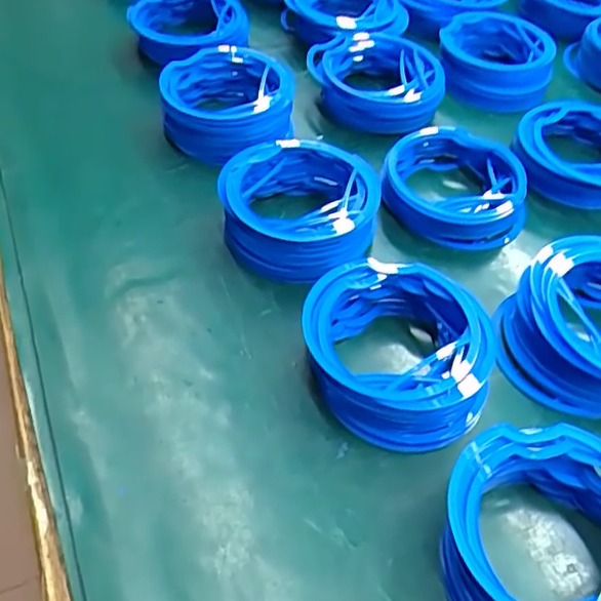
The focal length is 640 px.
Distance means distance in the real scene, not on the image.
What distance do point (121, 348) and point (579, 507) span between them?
25.6 centimetres

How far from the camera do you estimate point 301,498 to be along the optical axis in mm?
314

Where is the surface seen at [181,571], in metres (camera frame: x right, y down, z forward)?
(-0.054, 0.123, 0.289)

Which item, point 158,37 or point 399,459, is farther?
point 158,37

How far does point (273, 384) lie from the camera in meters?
0.354

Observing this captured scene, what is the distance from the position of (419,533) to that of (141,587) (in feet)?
0.429

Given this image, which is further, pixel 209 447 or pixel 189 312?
pixel 189 312

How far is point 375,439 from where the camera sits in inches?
13.16

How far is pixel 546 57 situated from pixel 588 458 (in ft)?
1.257

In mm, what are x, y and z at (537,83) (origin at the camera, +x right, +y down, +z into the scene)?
(207, -189, 557)

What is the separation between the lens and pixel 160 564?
290 mm

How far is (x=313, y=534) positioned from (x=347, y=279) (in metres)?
0.140

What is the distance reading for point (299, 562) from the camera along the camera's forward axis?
0.297 m

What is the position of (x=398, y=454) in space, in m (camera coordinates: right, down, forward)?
(0.051, 0.081, 0.333)

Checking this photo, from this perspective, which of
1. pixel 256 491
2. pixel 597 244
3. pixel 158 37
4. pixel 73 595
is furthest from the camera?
pixel 158 37

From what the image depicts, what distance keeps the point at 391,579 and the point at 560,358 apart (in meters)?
0.155

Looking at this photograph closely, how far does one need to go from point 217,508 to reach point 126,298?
0.469ft

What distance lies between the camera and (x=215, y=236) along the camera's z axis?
0.432m

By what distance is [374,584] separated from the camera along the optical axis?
29.0 centimetres

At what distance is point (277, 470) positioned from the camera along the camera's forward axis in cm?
32.2

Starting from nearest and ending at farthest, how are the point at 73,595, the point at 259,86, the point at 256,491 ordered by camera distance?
the point at 73,595, the point at 256,491, the point at 259,86

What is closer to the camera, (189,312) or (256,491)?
(256,491)

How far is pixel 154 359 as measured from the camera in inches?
14.20
